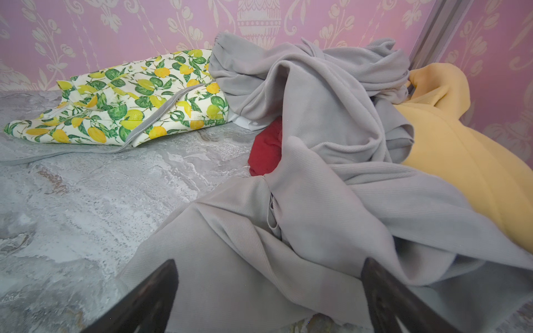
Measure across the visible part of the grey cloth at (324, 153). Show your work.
True size ≈ 21.7 cm
Edge pixels: (324, 50), (325, 314)
Size in pixels = √((325 − 324)² + (314 − 50)²) = 264 px
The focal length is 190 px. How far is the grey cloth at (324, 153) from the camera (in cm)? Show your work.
Distance from the camera = focal length × true size / size in pixels = 190 × 21.7 / 264 = 15.6 cm
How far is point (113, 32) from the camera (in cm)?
35.8
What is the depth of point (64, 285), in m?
0.160
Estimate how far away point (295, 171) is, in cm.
12.6
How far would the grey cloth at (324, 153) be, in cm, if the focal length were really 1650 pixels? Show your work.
Distance from the camera = focal length × true size / size in pixels = 1650 × 21.7 / 264 = 135.6 cm
